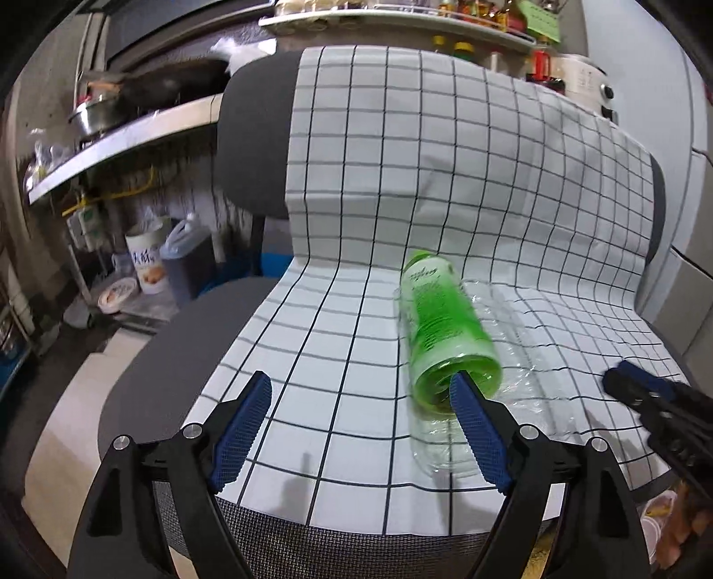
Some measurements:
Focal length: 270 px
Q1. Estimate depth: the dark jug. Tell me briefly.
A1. Approximately 0.733 m.

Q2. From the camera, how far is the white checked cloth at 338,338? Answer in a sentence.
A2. The camera is 0.283 m from the white checked cloth at 338,338.

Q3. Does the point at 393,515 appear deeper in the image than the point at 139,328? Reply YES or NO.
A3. NO

